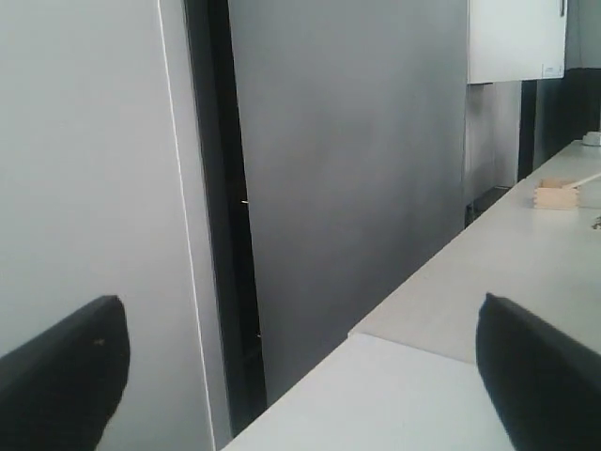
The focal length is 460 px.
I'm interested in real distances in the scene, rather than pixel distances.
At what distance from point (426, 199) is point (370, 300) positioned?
534mm

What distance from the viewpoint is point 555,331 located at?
0.097 metres

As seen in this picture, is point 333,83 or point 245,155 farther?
point 333,83

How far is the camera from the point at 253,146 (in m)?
1.016

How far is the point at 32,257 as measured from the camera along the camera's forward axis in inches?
27.23

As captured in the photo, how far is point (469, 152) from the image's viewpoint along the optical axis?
2285 mm

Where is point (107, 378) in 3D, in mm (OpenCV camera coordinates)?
(-44, 40, 107)

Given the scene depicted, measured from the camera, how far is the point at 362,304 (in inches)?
56.12

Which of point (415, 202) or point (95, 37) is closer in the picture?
point (95, 37)

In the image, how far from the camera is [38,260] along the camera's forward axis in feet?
2.290

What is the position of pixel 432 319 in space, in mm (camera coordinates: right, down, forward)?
(210, 181, 732)

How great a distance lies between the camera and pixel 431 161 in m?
1.820

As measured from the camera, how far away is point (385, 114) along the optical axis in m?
1.490

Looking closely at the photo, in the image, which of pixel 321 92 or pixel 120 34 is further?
pixel 321 92

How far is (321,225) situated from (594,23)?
9.599 ft

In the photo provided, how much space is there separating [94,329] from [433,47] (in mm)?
1905

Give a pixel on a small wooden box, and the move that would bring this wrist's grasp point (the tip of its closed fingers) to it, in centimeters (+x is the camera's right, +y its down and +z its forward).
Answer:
(556, 195), offset (72.8, -5.7, 120.3)

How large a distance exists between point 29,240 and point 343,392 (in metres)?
0.498
